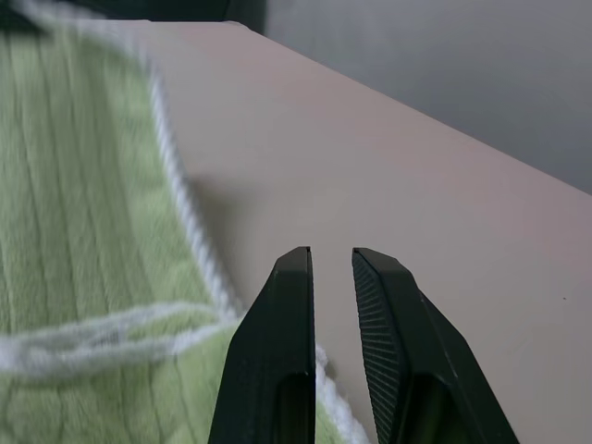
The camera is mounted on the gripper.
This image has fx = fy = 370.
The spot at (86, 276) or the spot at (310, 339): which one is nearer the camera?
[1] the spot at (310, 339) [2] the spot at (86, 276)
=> 1
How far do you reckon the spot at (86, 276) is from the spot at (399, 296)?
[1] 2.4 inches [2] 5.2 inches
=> 2
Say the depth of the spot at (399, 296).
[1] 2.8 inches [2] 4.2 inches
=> 1
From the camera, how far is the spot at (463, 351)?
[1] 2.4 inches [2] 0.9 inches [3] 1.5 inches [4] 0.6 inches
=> 1
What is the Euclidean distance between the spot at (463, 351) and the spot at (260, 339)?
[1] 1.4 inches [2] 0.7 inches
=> 1
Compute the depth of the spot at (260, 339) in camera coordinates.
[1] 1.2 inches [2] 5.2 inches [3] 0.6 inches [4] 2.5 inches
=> 4
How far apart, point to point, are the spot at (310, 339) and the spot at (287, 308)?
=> 0.3 inches
